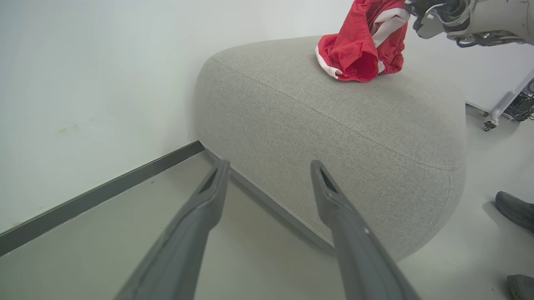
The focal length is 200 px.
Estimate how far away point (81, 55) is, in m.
0.320
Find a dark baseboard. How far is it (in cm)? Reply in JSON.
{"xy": [100, 200], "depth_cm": 48.2}
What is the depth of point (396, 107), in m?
0.324
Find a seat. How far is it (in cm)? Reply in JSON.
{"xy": [334, 137], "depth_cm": 31.0}
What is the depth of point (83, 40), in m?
0.312
